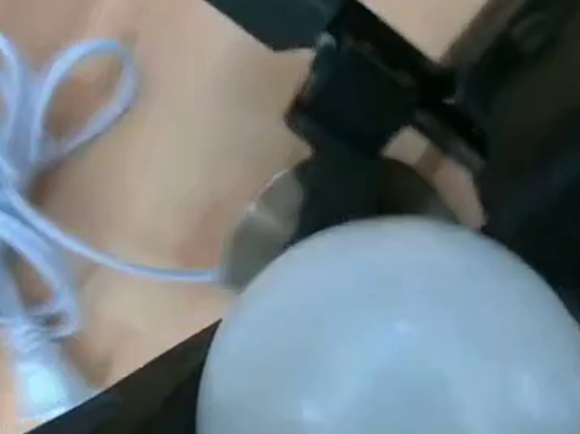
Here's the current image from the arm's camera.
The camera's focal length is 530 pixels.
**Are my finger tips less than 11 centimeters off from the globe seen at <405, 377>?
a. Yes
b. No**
a.

